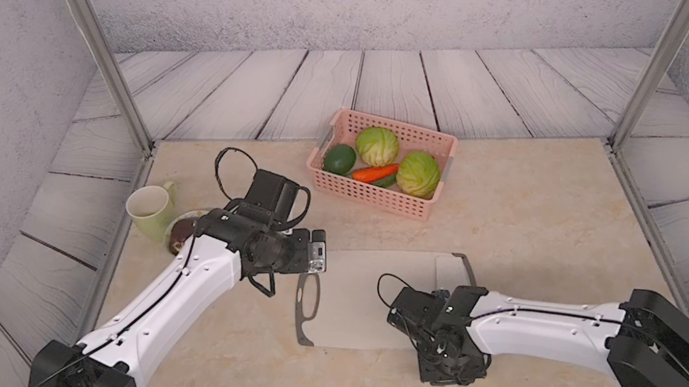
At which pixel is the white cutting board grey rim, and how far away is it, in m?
(365, 284), 0.750 m
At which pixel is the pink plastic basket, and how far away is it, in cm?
(347, 125), 122.1 cm
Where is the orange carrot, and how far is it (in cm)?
(367, 176), 112.9 cm
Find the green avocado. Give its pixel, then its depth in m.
(339, 158), 1.144 m
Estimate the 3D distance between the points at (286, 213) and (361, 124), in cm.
56.1
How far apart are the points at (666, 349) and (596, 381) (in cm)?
40.9
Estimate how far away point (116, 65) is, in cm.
109.5
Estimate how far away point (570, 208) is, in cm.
110.5
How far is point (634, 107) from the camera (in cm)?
116.6
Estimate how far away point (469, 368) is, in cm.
76.9
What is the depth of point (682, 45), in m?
1.032
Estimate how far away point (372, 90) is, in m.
1.158
